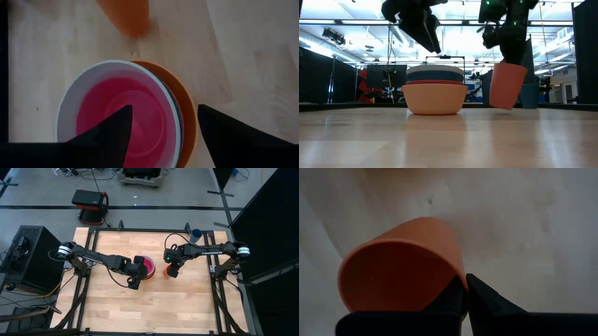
How far are the fingers' ends from the magenta bowl seen at x=146, y=117?
about 4.3 in
